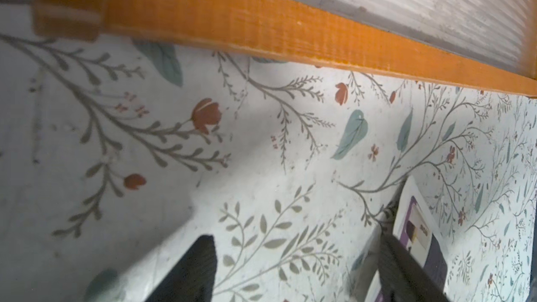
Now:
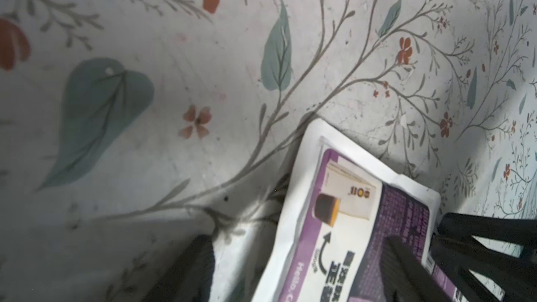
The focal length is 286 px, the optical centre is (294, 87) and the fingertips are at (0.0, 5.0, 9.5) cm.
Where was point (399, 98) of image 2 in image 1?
[443, 183]
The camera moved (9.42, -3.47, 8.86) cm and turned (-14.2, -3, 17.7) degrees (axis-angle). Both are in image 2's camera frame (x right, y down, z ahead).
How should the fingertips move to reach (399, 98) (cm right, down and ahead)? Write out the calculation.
In image 1: (443, 183)
Lens distortion: small
With the camera's turn undone = (443, 183) rotated by (14.2, 3, -17.7) degrees = (469, 60)
Parallax in x = 469 - 399 = 70 px
Pixels from centre = 469 - 294 = 175 px
Depth = (focal length * move right - pixels from centre * move ahead) / parallax = (286 * 9.42 - 175 * 8.86) / 70 = (2694.12 - 1550.5) / 70 = 1143.62 / 70 = 16.3 cm
Right of the camera = (x - centre x) * depth / focal length = (399 - 294) * 16.3 / 286 = 6.0 cm
Down from the camera = (y - centre y) * depth / focal length = (98 - 87) * 16.3 / 286 = 0.6 cm
Offset = (right, down, depth) - fingertips = (6.0, 0.6, 16.3) - (0.0, 5.0, 9.5) = (6.0, -4.4, 6.8) cm
Would closing now pinch that exact spot? no
